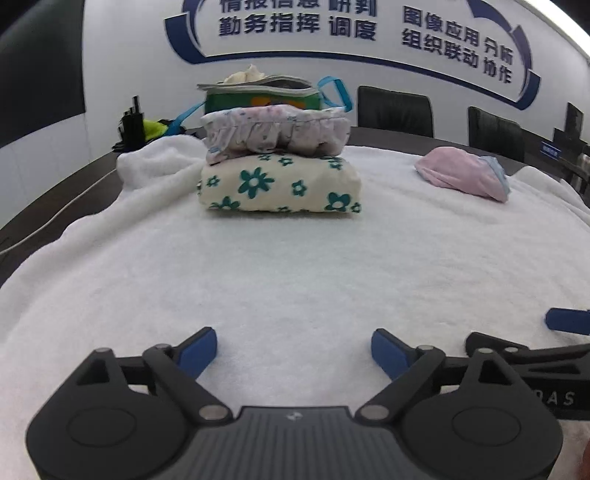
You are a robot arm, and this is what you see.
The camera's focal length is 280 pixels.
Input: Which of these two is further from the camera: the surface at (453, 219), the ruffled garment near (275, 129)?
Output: the surface at (453, 219)
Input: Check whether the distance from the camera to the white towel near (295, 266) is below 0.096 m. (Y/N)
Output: N
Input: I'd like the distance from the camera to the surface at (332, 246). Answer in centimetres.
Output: 23.8 cm
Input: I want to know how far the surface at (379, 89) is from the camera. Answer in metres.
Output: 1.341 m
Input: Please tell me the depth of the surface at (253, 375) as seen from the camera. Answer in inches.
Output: 5.5 in
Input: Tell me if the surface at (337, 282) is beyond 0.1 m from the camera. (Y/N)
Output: Y
